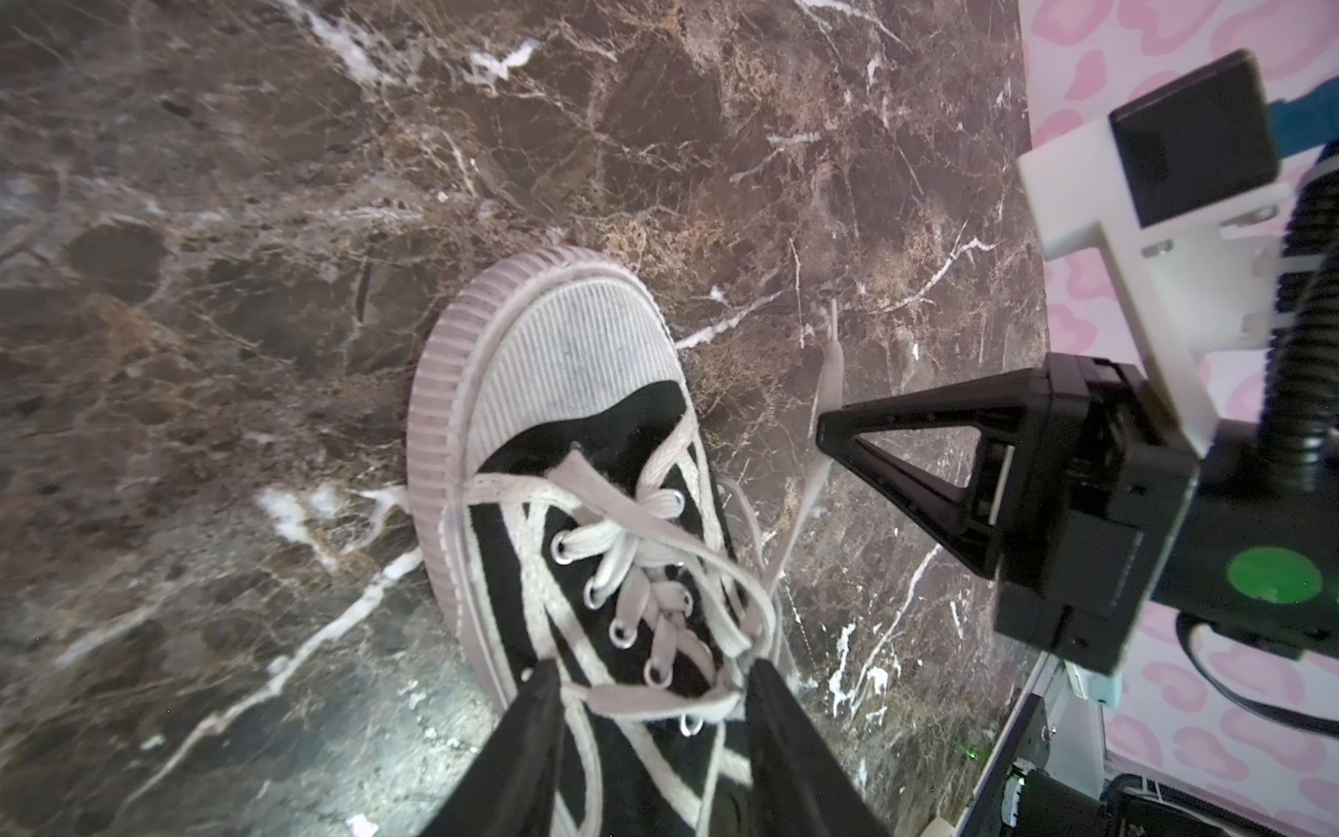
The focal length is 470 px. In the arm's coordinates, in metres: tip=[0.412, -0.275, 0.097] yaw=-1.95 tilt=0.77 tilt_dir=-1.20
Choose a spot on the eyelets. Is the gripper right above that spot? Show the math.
Eyelets: at (622, 632)
Going straight down, the gripper lands at: (554, 620)
Error right in the picture ~ 0.021 m
Error up in the picture ~ -0.008 m
Picture right, in the arm's axes = (cos(yaw), sin(yaw)) = (cos(-1.95), sin(-1.95)) = (-0.370, -0.929)
Picture up, in the arm's axes = (-sin(yaw), cos(yaw)) = (0.929, -0.370)
Move = error right * picture right + error up * picture up = 0.021 * (-0.370, -0.929) + (-0.008) * (0.929, -0.370) = (-0.015, -0.017) m
Target = tip + move = (0.412, -0.275) + (-0.015, -0.017) = (0.397, -0.292) m
Length of the move = sqrt((-0.015)**2 + (-0.017)**2) = 0.023 m
Lined up (within 0.02 m)? 0.023 >= 0.02, so no
